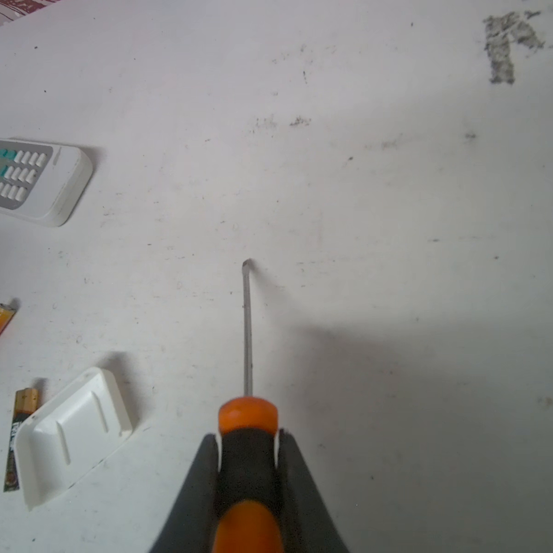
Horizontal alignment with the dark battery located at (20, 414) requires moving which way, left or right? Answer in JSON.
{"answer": "left"}
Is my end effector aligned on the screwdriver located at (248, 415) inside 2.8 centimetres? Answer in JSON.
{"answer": true}
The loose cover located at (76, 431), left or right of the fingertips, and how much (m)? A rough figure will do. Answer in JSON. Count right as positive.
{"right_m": -0.08}
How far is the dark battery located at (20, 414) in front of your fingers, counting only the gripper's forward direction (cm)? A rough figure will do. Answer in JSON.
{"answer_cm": 5}
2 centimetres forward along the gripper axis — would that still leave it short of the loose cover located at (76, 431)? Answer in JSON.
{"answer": true}
